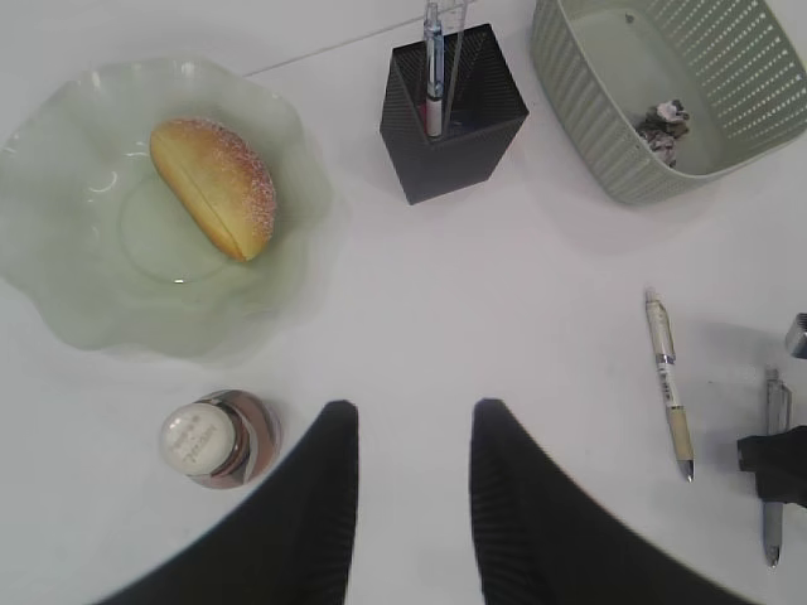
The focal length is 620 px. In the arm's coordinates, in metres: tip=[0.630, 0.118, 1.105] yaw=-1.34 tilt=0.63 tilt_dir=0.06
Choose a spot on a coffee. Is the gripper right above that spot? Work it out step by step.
Coffee: pixel (208, 439)
Where the gripper would land: (351, 440)
Gap right in the picture ≈ -0.071 m
Gap up in the picture ≈ 0.000 m
Picture right, in the arm's axes = (cos(yaw), sin(yaw)) = (cos(-1.34), sin(-1.34)) = (0.229, -0.973)
Picture up, in the arm's axes = (-sin(yaw), cos(yaw)) = (0.973, 0.229)
Move = gap right × picture right + gap up × picture up = -0.071 × (0.229, -0.973) + 0.000 × (0.973, 0.229) = (-0.016, 0.069) m
New position = tip + move = (0.630, 0.118) + (-0.016, 0.069) = (0.614, 0.187) m
Length of the move = √((-0.016)² + 0.069²) = 0.071 m
Lined up (within 0.02 m)? 0.071 ≥ 0.02, so no
